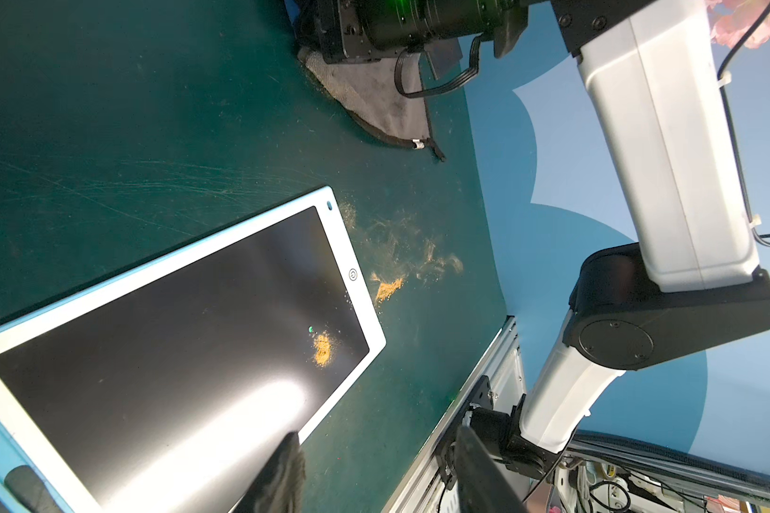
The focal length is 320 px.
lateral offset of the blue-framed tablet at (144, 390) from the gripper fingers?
left 150 mm
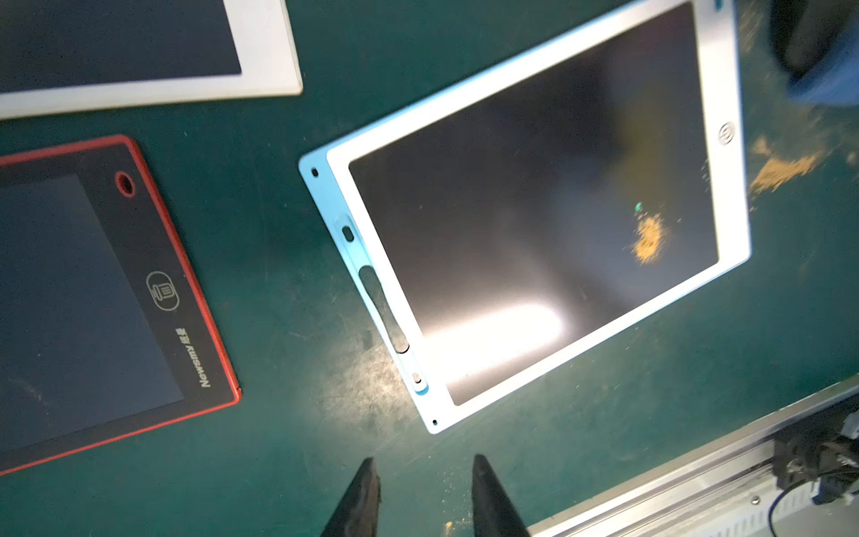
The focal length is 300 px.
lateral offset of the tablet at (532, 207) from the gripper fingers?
right 71 mm
